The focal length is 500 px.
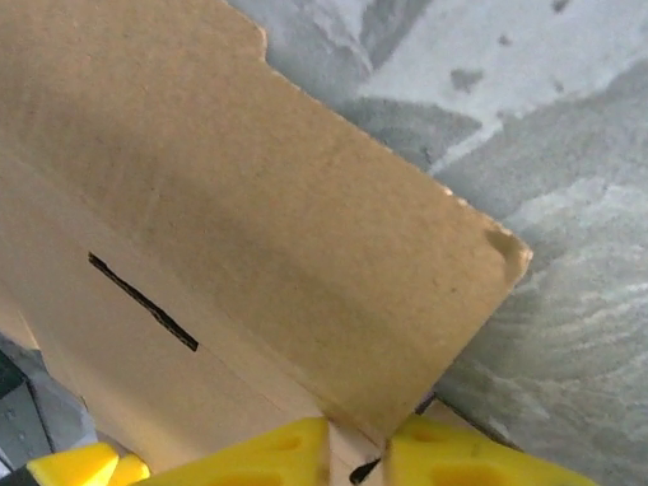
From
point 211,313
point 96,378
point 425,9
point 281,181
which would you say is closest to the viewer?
point 425,9

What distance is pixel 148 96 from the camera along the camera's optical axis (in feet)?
0.28

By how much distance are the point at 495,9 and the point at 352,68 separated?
0.069 feet

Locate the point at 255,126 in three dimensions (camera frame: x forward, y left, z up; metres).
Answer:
(0.077, 0.010, 0.018)

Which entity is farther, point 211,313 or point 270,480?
point 211,313

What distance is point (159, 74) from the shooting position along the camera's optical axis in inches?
3.23

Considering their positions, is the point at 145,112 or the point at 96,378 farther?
the point at 96,378

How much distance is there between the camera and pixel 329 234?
0.251 ft

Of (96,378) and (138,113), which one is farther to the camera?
(96,378)

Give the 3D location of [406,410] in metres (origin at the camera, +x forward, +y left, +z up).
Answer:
(0.081, -0.014, -0.028)

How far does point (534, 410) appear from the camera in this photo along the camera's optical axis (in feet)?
0.27

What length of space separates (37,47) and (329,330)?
74 mm

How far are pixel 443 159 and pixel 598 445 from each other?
54mm

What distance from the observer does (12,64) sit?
0.10 m

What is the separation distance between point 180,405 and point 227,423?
0.03 metres

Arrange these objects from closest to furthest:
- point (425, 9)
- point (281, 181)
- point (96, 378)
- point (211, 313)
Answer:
point (425, 9)
point (281, 181)
point (211, 313)
point (96, 378)

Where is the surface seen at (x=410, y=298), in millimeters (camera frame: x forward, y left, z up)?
(73, -13, -8)

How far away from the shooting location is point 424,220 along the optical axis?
0.225 feet

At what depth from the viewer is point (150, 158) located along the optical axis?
0.293 ft

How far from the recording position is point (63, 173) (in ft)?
0.34

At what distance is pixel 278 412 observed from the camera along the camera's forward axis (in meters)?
0.12

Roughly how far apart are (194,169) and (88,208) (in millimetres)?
33

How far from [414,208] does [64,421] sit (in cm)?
46.3
